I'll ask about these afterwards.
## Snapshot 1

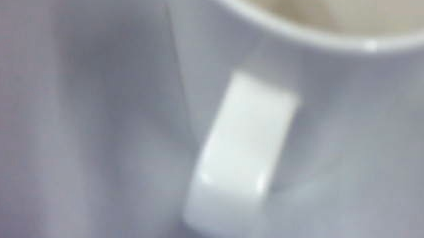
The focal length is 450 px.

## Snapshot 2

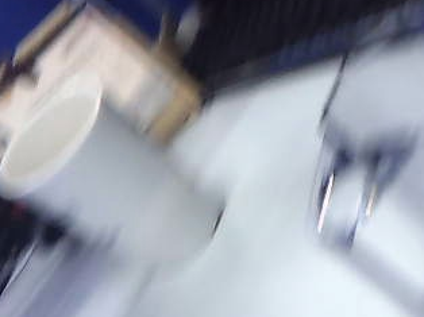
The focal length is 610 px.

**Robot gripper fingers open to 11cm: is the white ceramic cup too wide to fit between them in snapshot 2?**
no

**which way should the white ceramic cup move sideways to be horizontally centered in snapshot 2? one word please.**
right

